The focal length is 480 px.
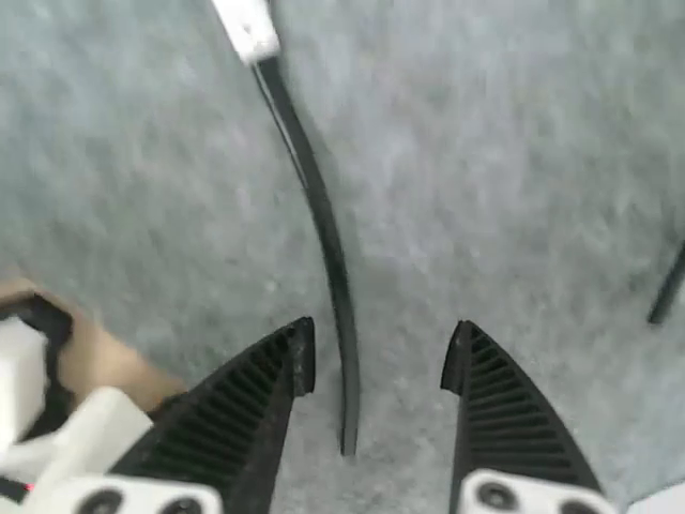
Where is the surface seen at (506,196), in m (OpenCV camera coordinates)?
(0.041, -0.016, 0.130)

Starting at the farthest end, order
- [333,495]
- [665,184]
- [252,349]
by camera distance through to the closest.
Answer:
[333,495], [665,184], [252,349]

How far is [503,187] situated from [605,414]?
0.299ft

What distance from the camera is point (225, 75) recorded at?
114 mm

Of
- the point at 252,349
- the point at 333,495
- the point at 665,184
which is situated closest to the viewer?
the point at 252,349

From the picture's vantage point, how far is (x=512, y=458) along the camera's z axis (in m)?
0.08

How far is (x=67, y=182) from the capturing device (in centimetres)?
12.2

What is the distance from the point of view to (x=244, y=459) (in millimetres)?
84

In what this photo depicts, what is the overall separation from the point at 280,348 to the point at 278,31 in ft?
0.24

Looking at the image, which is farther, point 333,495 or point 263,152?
point 333,495

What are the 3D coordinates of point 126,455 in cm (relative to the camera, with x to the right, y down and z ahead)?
(-3.7, 3.3, 8.0)

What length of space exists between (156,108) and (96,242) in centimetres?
4.0

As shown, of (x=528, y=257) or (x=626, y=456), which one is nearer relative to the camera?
(x=528, y=257)

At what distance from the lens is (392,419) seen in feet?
0.52

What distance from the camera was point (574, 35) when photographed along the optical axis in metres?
0.12

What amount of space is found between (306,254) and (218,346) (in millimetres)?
40

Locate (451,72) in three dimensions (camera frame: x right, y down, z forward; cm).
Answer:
(2.4, -4.5, 11.7)

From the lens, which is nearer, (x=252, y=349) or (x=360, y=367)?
(x=252, y=349)

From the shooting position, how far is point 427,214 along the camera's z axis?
13.1cm

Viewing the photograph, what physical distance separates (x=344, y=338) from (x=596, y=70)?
0.317ft

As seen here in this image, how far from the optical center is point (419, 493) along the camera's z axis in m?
0.17

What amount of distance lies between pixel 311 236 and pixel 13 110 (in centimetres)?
7.7

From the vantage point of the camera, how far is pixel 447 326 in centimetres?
14.6
